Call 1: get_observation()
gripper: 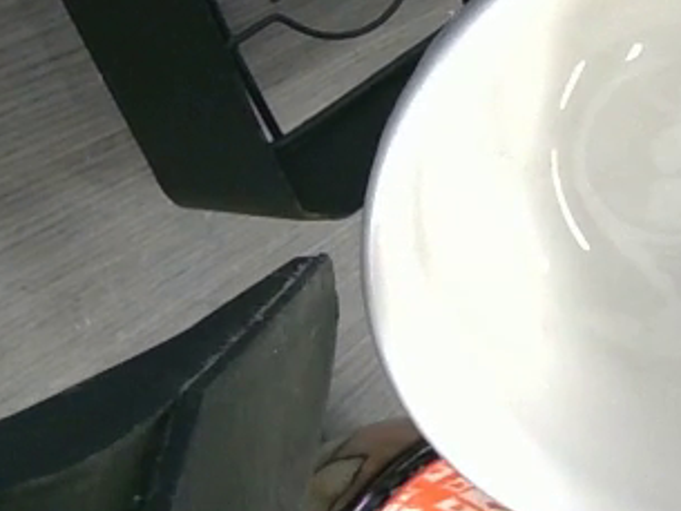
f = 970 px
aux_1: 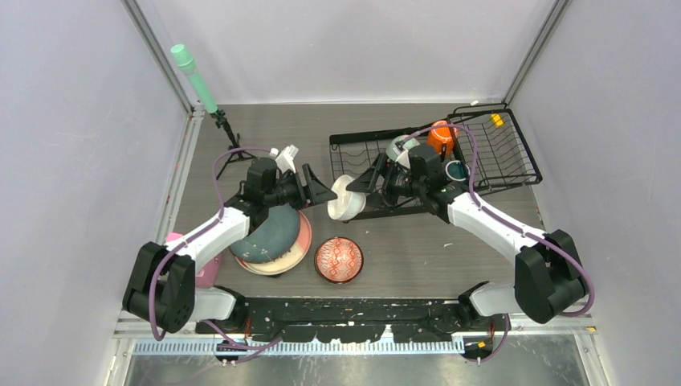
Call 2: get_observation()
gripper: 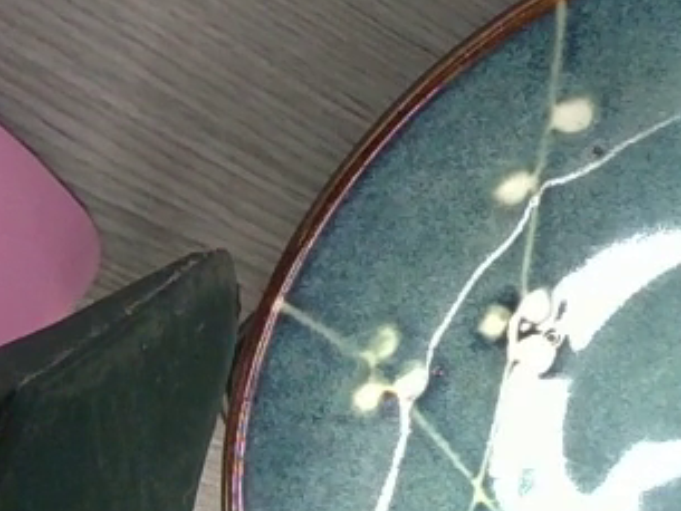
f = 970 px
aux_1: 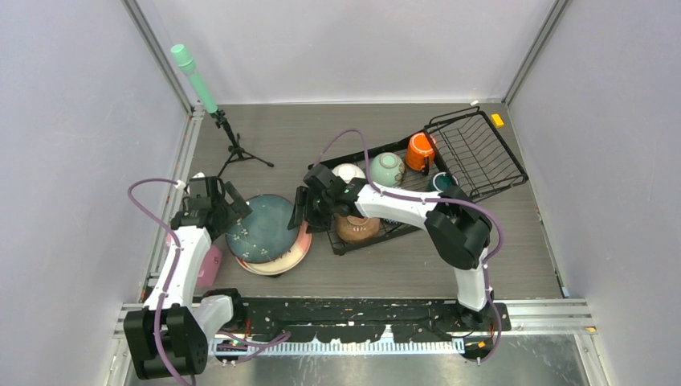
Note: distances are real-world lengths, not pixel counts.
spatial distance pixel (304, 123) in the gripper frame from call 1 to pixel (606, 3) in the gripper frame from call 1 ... 135 mm
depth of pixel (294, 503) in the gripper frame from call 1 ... 136 mm
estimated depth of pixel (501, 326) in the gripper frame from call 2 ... 184 mm
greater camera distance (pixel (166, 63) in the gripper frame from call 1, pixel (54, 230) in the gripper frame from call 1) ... pixel (54, 230) in the gripper frame from call 1
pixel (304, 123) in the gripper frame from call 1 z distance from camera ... 272 mm
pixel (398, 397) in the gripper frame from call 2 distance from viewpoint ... 185 mm
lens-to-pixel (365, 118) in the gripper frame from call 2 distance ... 216 mm
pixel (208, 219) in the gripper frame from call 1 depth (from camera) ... 283 mm
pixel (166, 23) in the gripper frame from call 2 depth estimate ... 207 mm
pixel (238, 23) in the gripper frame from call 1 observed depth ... 280 mm
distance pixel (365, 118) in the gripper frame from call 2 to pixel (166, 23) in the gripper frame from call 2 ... 46 mm
